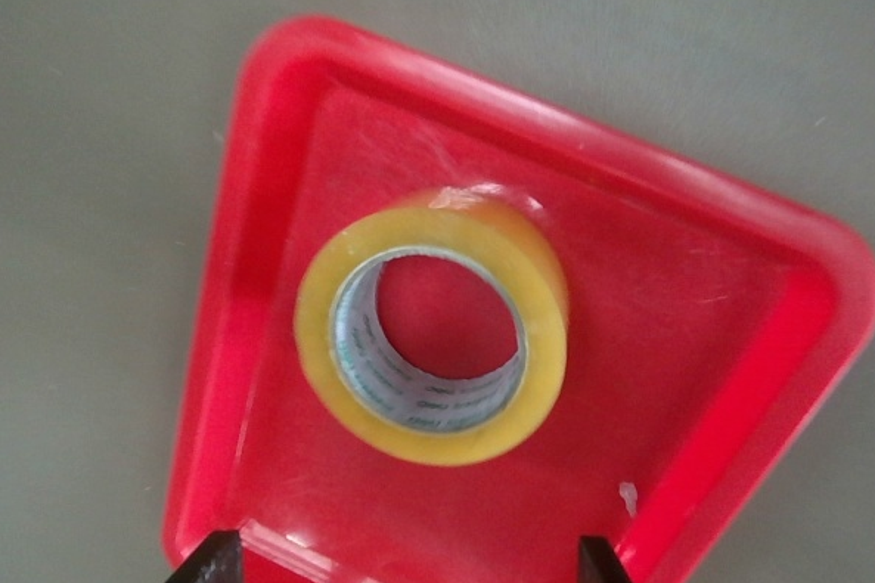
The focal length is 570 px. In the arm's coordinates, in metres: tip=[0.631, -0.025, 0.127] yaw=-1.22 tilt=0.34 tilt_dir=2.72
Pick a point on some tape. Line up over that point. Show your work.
Tape: at (424, 418)
Going straight down, the gripper lands at: (477, 400)
Error right in the image ≈ -0.024 m
Error up in the image ≈ -0.009 m
Image right, in the arm's axes = (cos(yaw), sin(yaw)) = (cos(-1.22), sin(-1.22)) = (0.344, -0.939)
Image up, in the arm's axes = (-sin(yaw), cos(yaw)) = (0.939, 0.344)
Move = error right × image right + error up × image up = -0.024 × (0.344, -0.939) + (-0.009) × (0.939, 0.344) = (-0.017, 0.019) m
Target = tip + move = (0.631, -0.025) + (-0.017, 0.019) = (0.614, -0.006) m
Distance to move = √((-0.017)² + 0.019²) = 0.025 m
Lined up before the move (within 0.02 m)? 0.025 ≥ 0.02, so no
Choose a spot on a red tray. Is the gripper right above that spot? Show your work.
Red tray: at (725, 301)
Going straight down, the gripper lands at: (477, 400)
Error right in the image ≈ 0.102 m
Error up in the image ≈ 0.043 m
Image right, in the arm's axes = (cos(yaw), sin(yaw)) = (cos(-1.22), sin(-1.22)) = (0.344, -0.939)
Image up, in the arm's axes = (-sin(yaw), cos(yaw)) = (0.939, 0.344)
Move = error right × image right + error up × image up = 0.102 × (0.344, -0.939) + 0.043 × (0.939, 0.344) = (0.075, -0.081) m
Target = tip + move = (0.631, -0.025) + (0.075, -0.081) = (0.706, -0.106) m
Distance to move = √(0.075² + (-0.081)²) = 0.110 m
Lined up (within 0.02 m)? 0.110 ≥ 0.02, so no
